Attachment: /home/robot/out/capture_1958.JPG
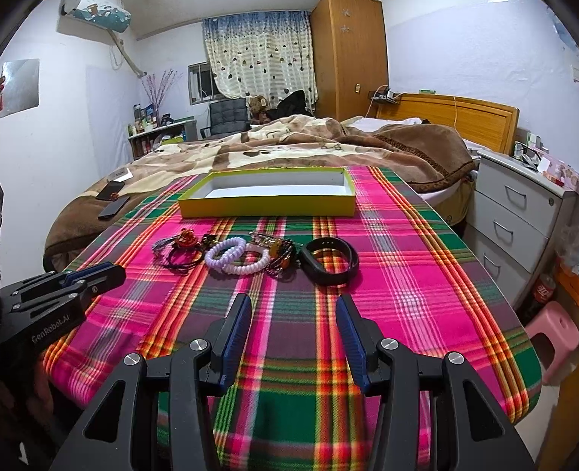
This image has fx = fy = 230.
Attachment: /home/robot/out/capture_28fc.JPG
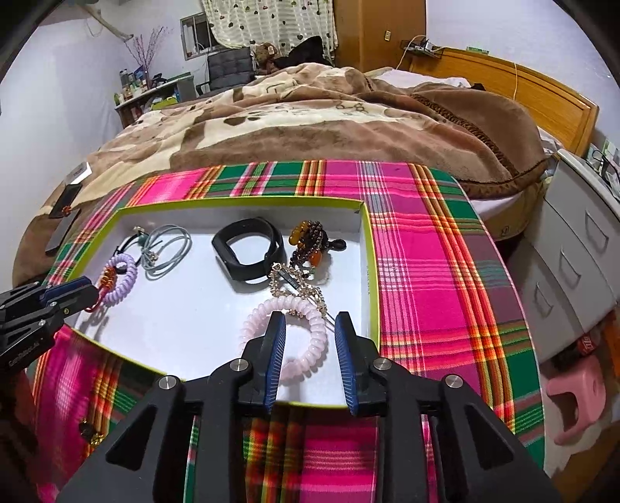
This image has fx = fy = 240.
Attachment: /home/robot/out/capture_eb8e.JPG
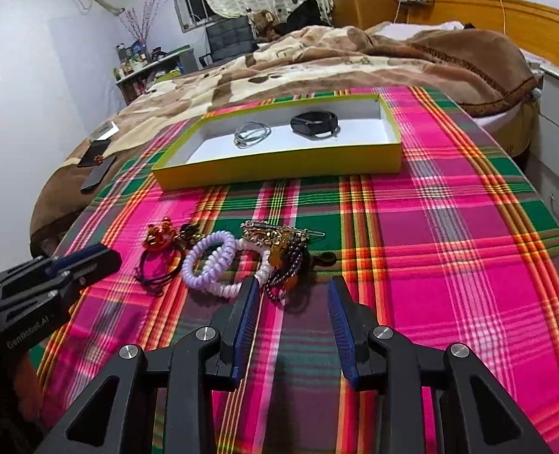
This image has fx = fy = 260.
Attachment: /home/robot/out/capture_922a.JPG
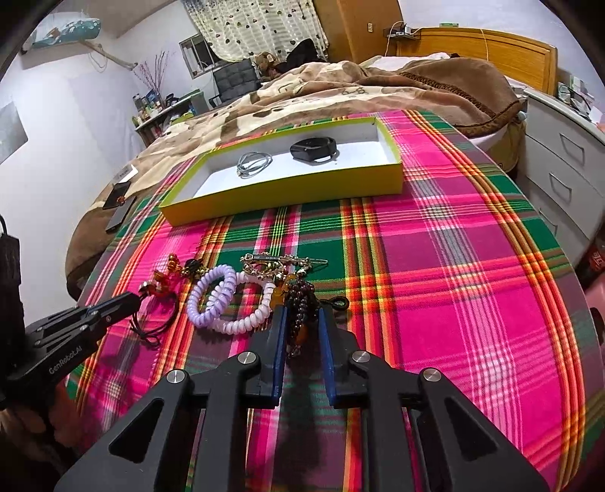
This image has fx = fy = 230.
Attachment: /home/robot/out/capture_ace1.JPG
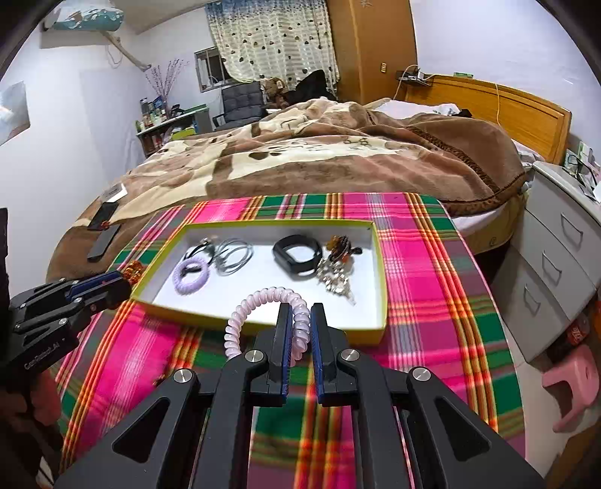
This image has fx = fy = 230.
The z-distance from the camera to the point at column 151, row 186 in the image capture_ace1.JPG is 726 millimeters.
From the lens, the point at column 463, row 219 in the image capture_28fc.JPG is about 218 millimeters away.
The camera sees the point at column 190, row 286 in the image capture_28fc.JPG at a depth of 178 millimeters.
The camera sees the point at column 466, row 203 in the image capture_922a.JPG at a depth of 172 millimeters.
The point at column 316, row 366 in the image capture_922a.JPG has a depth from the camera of 122 millimeters.
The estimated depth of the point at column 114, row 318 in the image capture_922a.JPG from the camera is 142 millimeters.
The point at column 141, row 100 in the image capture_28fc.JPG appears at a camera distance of 1523 millimeters.
